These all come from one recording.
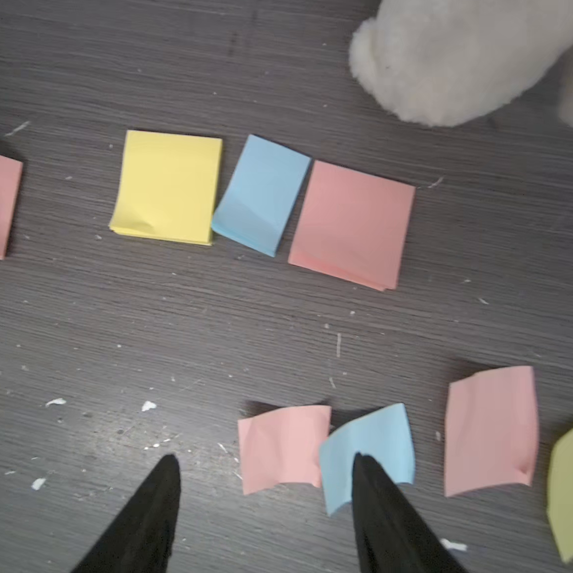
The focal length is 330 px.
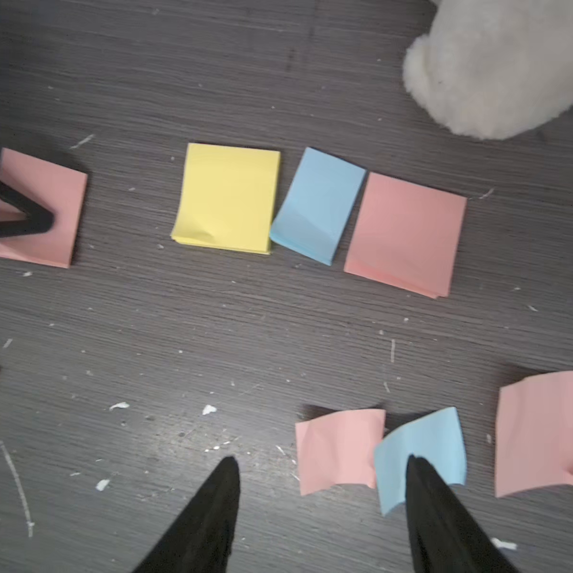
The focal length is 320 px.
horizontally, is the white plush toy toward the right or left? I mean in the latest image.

right

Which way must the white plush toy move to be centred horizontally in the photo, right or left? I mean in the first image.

left

